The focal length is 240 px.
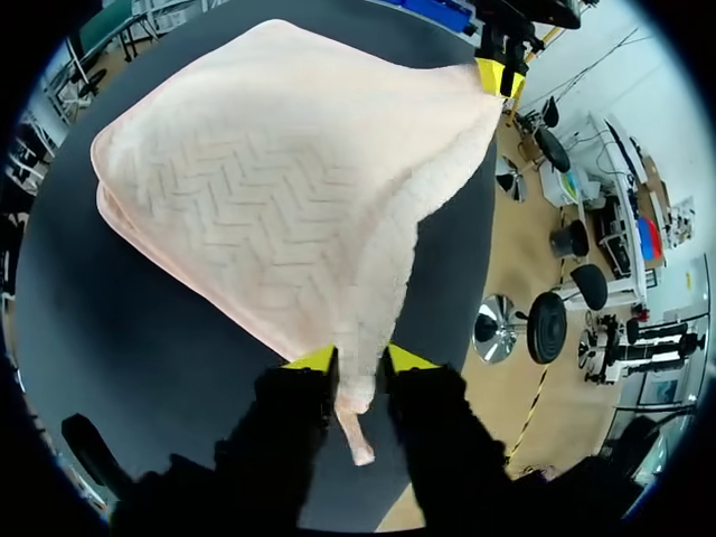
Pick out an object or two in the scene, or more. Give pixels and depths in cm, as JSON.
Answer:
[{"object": "towel", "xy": [258, 190], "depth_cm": 15.4}]

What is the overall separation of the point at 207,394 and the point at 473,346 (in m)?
1.197

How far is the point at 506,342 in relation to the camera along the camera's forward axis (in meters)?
1.056

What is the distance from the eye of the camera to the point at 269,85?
17.6 cm

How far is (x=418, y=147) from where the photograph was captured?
7.59 inches

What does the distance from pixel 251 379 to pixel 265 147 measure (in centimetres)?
17.6

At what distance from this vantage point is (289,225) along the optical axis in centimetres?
15.4

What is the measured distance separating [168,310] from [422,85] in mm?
325

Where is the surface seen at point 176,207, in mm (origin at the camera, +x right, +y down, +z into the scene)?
(-140, -43, 131)

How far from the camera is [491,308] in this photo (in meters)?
1.120

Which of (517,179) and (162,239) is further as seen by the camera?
(517,179)

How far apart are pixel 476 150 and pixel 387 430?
0.244 metres

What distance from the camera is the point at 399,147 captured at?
0.190m

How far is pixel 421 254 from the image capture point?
0.185 metres

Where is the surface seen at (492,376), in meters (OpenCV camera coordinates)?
(0.714, 0.616, 1.049)

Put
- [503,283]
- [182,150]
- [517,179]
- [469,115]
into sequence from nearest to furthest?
[182,150] → [469,115] → [503,283] → [517,179]

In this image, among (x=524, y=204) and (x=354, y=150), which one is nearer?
(x=354, y=150)

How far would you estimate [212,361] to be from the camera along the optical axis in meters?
0.130
